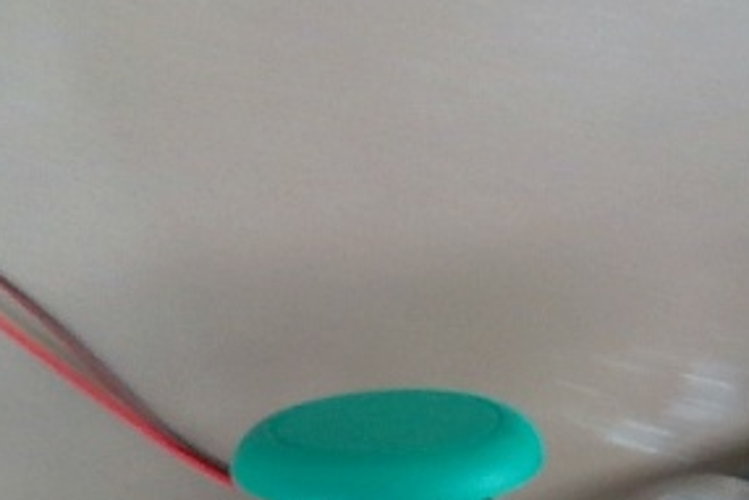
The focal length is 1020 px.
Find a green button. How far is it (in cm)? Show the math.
Position in the image: (391, 469)
Edges: (234, 471), (535, 471)
Size in the image = 535 - 234 = 301 px
True size ≈ 3.9 cm
Depth = focal length × true size / size in the image = 1020 × 3.9 / 301 = 13.2 cm
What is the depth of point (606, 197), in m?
0.258
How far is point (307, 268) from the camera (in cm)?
26.3
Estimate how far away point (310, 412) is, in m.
0.150
